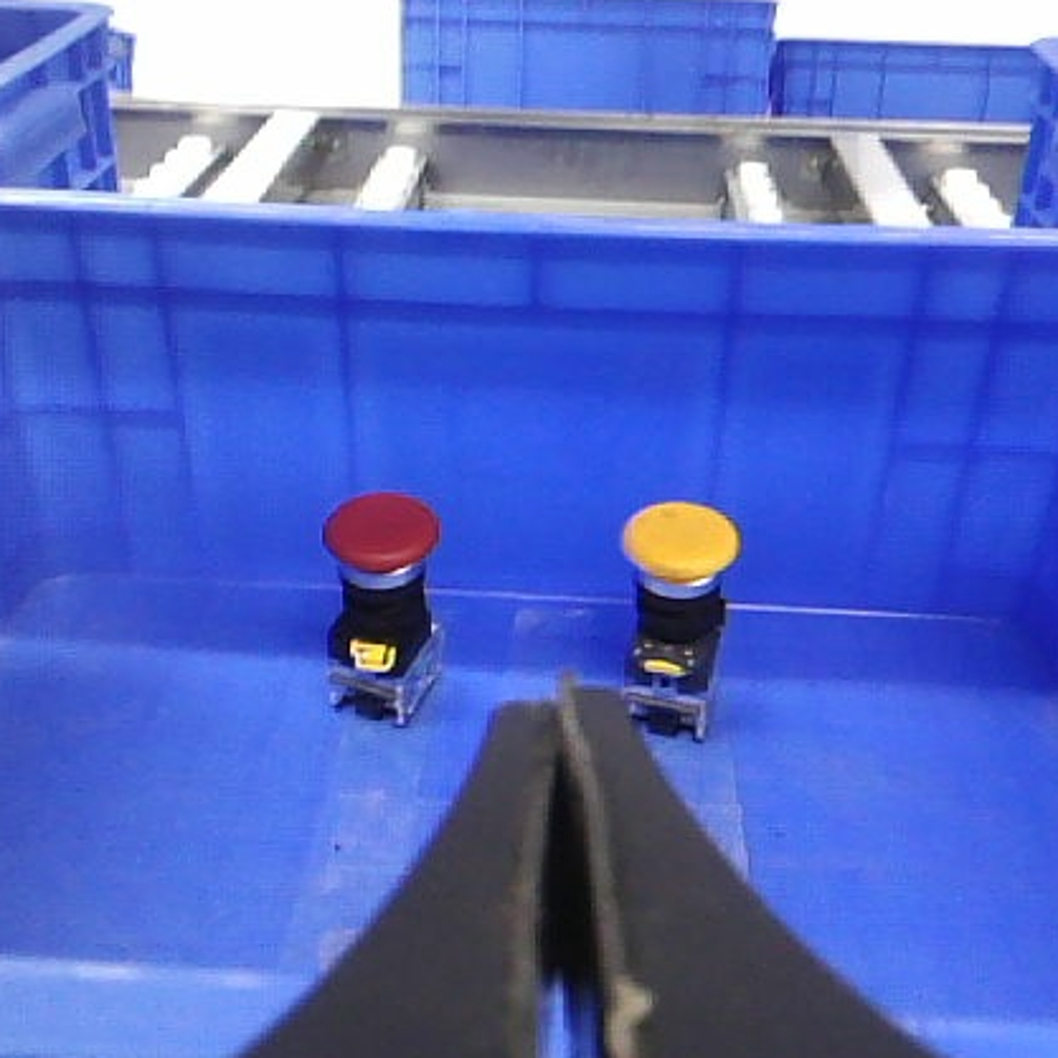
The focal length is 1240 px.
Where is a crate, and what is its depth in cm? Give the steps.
Pixel: (478, 46)
Endpoints: (402, 46), (770, 59)
Span in the image = sqrt((770 - 402)^2 + (59 - 46)^2) = 368 px
Actual span: about 36.8 cm
Depth = focal length * actual span / span in the image = 1240 * 36.8 / 368 = 124.0 cm
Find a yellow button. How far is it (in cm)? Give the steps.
Pixel: (681, 541)
Endpoints: (622, 542), (739, 542)
Span in the image = 739 - 622 = 117 px
Actual span: about 3.8 cm
Depth = focal length * actual span / span in the image = 1240 * 3.8 / 117 = 40.3 cm
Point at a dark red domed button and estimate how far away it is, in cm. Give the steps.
Pixel: (381, 534)
Endpoints: (323, 532), (437, 532)
Span in the image = 437 - 323 = 114 px
Actual span: about 3.7 cm
Depth = focal length * actual span / span in the image = 1240 * 3.7 / 114 = 40.2 cm
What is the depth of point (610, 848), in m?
0.086
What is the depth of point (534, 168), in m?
1.006
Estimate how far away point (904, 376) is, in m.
0.434
